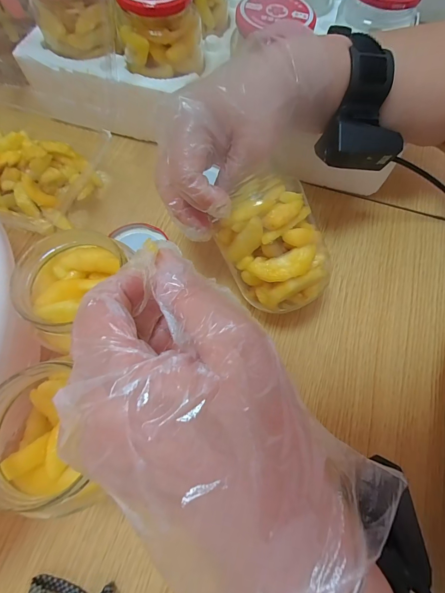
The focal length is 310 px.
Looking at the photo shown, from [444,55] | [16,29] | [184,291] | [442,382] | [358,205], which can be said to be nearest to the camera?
[184,291]

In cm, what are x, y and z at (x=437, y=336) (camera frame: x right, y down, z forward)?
(21.0, 3.9, 28.8)

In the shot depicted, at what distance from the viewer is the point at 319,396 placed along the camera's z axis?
0.273 m

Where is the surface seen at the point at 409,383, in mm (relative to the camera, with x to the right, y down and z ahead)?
(171, 80, 274)

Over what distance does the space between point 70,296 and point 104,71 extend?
264mm

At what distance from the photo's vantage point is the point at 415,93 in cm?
23.3

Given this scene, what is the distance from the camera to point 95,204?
0.354 m

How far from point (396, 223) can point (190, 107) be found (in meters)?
0.264

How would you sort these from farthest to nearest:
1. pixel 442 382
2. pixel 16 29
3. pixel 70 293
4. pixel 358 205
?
pixel 16 29
pixel 358 205
pixel 442 382
pixel 70 293

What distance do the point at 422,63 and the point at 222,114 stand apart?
17.1cm

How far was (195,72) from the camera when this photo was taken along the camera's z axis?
32.5 cm

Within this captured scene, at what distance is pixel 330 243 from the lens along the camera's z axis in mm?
327

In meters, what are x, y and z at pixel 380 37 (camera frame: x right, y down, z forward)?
(0.125, -0.204, 0.227)

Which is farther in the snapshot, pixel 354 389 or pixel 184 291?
pixel 354 389

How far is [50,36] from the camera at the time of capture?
12.77 inches

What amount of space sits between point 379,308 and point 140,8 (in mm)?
357

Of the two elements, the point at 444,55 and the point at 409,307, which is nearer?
the point at 444,55

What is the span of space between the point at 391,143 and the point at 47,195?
0.337 m

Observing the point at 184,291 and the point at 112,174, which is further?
the point at 112,174

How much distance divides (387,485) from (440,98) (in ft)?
0.946

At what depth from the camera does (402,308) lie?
0.299 meters

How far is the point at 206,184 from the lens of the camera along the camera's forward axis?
0.205 m

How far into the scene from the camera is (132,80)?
0.316 meters
